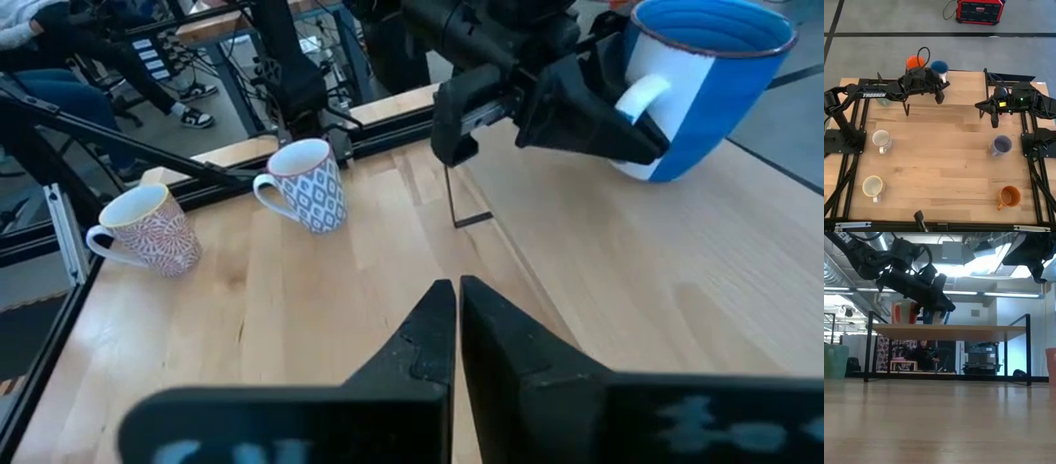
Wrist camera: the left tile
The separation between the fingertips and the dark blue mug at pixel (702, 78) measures 22.5 centimetres.
